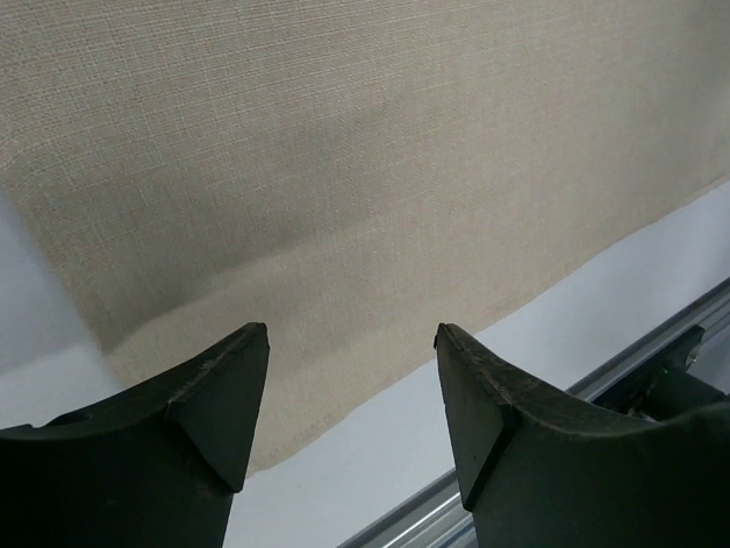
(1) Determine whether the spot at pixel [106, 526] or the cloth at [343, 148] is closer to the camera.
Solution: The spot at pixel [106, 526]
